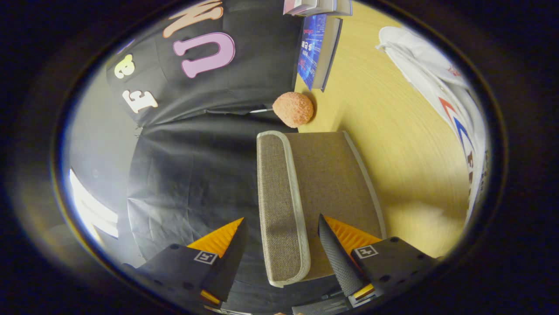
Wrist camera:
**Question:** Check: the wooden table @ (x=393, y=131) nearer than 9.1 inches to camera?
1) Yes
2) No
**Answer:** 1

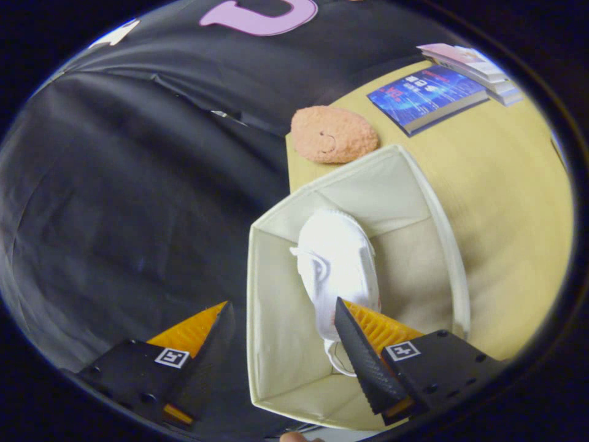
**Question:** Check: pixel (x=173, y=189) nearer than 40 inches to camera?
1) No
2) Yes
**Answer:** 2

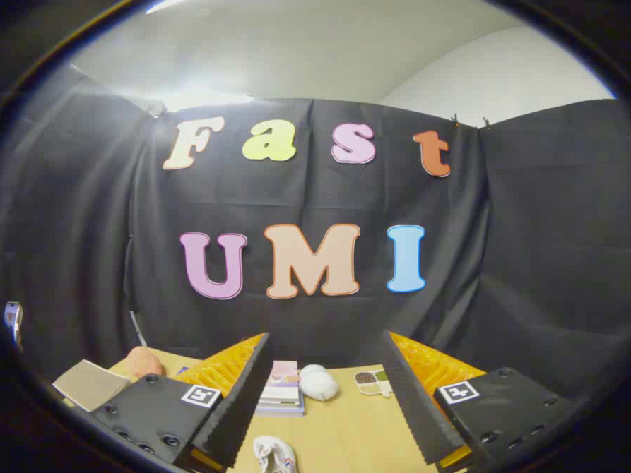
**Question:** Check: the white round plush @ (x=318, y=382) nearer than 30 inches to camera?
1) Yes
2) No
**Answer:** 1

